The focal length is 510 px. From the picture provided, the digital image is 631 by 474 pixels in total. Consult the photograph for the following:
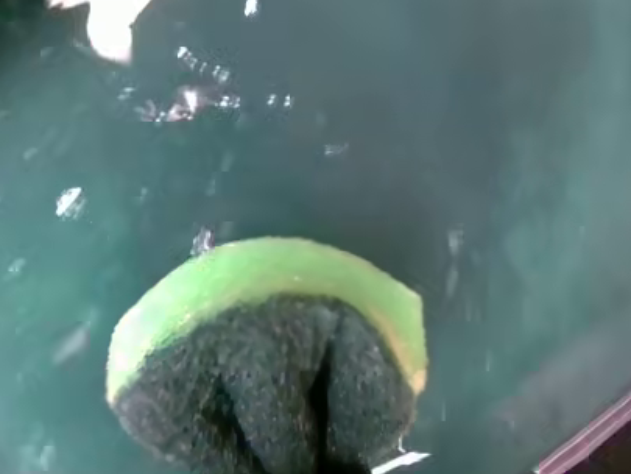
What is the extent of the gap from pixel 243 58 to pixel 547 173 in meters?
0.079

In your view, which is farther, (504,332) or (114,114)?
(504,332)

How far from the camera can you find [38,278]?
108 mm

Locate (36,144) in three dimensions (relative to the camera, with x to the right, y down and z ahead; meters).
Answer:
(-0.059, -0.019, 0.104)

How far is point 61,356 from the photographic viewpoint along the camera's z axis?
113 mm

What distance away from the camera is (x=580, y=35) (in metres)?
0.123

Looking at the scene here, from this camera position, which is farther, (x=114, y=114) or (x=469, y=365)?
(x=469, y=365)

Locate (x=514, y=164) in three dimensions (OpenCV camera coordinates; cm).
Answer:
(4.8, -1.8, 12.6)

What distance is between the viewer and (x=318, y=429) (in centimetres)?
8.1

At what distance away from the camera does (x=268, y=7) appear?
0.108 m

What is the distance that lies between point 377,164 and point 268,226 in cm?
2.9

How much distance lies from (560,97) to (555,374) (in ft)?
0.239

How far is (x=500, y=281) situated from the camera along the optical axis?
0.430 ft

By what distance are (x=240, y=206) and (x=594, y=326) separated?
100mm

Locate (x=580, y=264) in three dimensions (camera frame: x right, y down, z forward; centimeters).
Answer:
(6.9, 0.7, 13.5)

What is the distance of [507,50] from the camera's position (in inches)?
4.74

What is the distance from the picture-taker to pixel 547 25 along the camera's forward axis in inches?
4.77

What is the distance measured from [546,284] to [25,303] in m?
0.127

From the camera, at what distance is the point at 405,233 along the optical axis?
0.406 feet

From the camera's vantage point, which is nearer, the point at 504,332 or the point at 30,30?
the point at 30,30

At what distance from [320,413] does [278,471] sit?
0.046 ft
